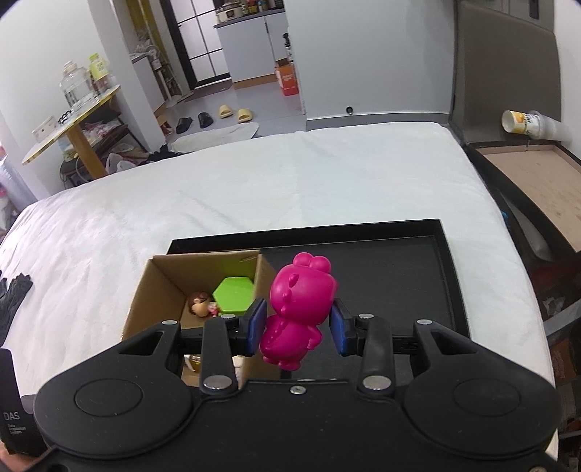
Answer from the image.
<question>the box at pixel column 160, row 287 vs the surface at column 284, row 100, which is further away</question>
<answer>the surface at column 284, row 100</answer>
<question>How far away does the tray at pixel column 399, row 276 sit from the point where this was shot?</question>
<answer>31.9 cm</answer>
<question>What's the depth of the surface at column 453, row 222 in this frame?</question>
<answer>35.7 cm</answer>
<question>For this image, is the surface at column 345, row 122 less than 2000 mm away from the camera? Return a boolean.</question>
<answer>true</answer>
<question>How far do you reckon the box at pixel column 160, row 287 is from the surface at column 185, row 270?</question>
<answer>4.0 cm</answer>
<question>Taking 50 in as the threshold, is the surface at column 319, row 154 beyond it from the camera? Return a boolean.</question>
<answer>false</answer>
